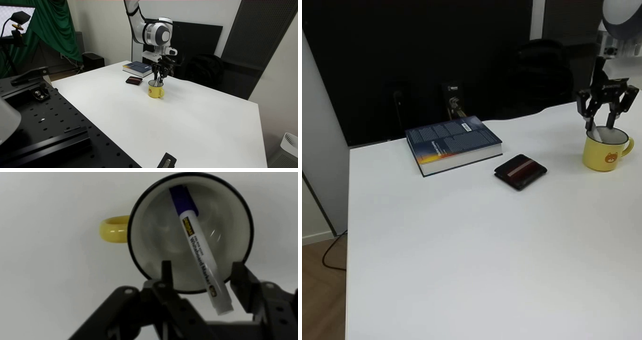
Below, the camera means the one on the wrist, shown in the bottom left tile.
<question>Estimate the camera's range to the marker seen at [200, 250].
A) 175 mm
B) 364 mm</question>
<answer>A</answer>
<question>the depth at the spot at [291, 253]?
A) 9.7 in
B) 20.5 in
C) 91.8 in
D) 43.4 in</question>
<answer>A</answer>
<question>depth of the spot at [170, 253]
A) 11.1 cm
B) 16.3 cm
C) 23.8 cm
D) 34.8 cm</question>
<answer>C</answer>
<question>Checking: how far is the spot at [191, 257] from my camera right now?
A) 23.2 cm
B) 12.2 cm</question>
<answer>A</answer>
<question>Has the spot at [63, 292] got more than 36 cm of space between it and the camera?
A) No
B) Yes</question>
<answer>A</answer>
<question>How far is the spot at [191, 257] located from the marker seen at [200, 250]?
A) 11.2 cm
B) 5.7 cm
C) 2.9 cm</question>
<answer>B</answer>
